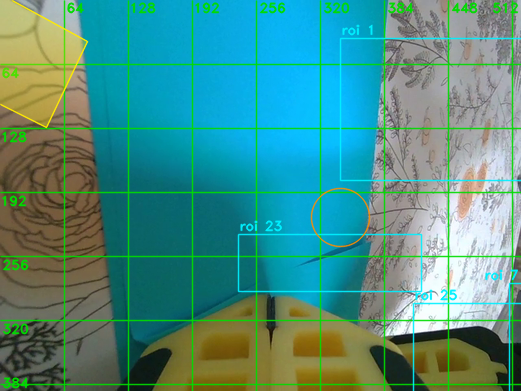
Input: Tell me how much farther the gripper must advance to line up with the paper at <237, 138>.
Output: 0.7 centimeters
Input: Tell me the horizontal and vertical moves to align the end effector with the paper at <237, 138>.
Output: Left by 0.8 centimeters, up by 5.0 centimeters
